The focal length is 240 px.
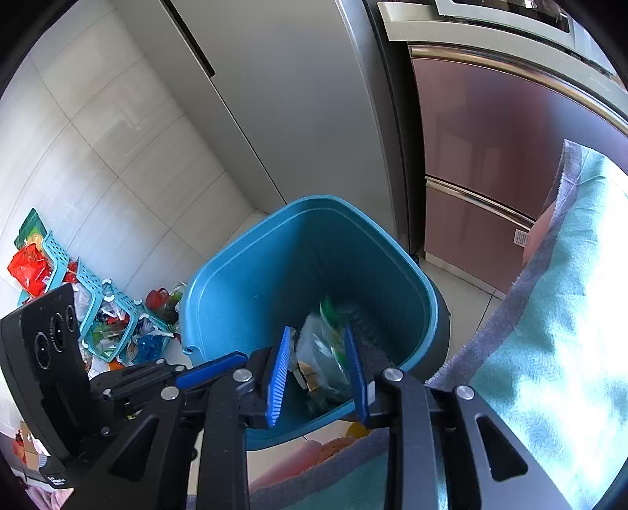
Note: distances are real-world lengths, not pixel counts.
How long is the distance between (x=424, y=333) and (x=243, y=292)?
207 millimetres

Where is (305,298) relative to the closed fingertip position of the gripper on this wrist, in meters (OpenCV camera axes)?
(-0.016, 0.001, 0.204)

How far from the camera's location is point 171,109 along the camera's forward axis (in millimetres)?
740

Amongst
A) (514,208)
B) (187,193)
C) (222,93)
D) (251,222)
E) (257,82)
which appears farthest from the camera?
(251,222)

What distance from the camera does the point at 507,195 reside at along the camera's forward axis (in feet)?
1.195

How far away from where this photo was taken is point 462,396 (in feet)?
0.206

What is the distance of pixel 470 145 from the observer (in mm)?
349

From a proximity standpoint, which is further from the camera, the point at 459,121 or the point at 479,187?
the point at 479,187

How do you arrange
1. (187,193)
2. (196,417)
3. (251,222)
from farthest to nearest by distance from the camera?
(251,222)
(187,193)
(196,417)

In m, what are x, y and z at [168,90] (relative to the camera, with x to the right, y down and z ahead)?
(-0.638, -0.787, 0.672)

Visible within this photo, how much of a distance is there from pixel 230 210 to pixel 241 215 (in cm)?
7.6

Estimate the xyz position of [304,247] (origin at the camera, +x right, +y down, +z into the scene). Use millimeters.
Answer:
(-13, -27, 271)

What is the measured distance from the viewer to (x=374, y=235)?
0.186 meters

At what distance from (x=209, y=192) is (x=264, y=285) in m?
1.015

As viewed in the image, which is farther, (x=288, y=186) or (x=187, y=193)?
(x=187, y=193)

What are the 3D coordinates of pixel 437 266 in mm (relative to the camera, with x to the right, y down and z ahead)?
(416, -16, 752)

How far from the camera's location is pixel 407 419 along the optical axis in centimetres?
5.7

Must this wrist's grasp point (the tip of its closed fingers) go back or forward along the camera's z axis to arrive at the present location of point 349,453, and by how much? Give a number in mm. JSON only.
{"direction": "back", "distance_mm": 45}

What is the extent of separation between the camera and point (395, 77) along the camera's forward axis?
12.82 inches

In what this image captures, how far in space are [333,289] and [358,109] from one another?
13.00 inches

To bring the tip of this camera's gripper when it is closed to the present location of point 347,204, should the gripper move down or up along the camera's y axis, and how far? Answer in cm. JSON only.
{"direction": "up", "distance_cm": 9.6}

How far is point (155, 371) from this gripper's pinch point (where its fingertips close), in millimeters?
124

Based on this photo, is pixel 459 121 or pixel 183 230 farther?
pixel 183 230

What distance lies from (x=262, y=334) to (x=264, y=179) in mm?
749

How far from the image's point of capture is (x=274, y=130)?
1.899 ft

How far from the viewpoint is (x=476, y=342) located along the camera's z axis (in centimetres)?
9.3

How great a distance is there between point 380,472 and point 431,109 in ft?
1.706
